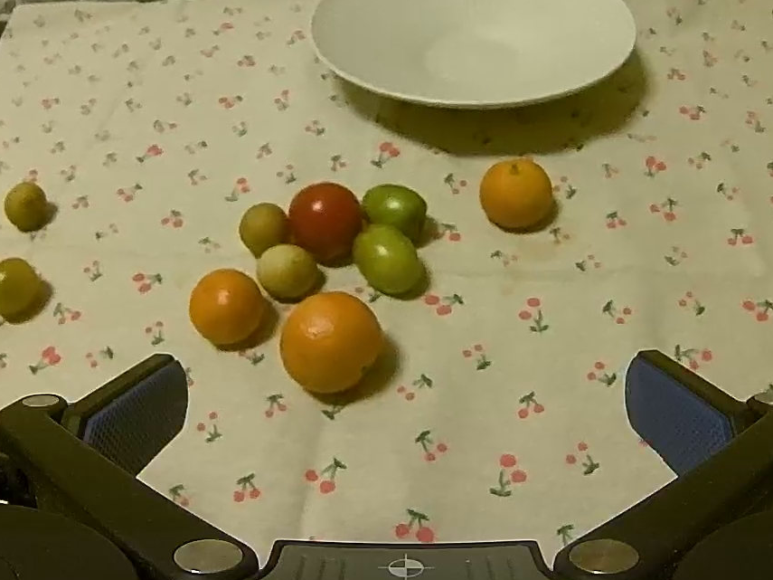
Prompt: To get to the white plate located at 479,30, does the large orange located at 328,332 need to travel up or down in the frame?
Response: Up

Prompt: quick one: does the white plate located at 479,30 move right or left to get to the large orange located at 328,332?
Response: Left

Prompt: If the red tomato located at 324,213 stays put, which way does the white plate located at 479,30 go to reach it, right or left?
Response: Left

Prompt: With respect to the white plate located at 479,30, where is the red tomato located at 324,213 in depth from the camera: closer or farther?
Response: Closer

